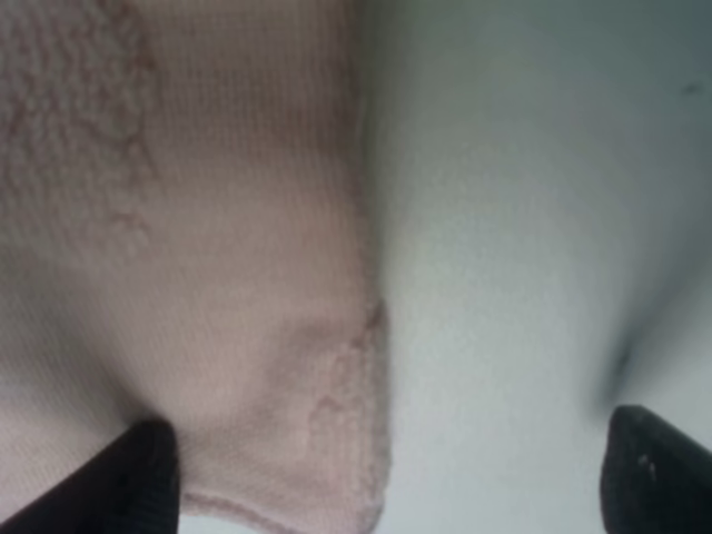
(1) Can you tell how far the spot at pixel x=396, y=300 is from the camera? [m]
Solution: The depth is 0.115 m.
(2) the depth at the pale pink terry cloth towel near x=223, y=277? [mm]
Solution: I'd estimate 108 mm.
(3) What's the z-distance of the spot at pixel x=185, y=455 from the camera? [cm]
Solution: It's roughly 12.8 cm from the lens.
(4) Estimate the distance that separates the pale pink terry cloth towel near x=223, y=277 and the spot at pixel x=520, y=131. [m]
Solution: 0.051 m or so.
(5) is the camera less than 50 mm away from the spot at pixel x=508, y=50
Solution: Nope
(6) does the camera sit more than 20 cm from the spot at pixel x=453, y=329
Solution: Nope
